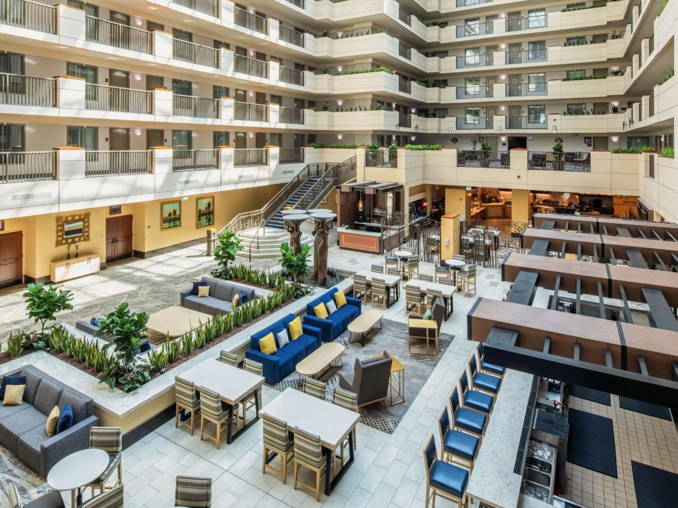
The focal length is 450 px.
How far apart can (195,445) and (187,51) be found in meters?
18.3

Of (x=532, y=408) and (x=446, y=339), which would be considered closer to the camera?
(x=532, y=408)

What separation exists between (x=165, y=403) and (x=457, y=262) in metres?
11.7

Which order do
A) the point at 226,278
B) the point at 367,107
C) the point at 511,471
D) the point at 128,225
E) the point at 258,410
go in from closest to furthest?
the point at 511,471 → the point at 258,410 → the point at 226,278 → the point at 128,225 → the point at 367,107

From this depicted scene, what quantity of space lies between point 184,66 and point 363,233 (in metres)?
11.3

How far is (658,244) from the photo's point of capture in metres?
8.49

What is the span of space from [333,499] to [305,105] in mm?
26919

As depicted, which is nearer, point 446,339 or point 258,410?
point 258,410

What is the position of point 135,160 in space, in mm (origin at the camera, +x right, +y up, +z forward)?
(-8504, 3913, 18613)

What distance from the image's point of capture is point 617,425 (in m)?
9.24

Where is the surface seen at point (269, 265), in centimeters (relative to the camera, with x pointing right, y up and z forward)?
(-319, -50, 2048)

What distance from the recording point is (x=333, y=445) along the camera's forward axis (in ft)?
22.2

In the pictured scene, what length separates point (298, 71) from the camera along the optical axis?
2694 cm

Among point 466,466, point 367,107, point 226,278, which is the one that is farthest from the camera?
point 367,107

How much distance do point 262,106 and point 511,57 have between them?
17332 mm

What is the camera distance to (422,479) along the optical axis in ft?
24.2

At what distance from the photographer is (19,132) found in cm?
1592

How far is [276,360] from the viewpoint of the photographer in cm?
1027

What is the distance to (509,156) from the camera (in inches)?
1012

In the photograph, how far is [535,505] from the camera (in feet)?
19.4

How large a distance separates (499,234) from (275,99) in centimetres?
1551

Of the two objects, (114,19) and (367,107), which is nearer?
(114,19)

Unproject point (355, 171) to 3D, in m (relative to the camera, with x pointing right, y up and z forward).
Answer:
(0.99, 5.02, 27.36)
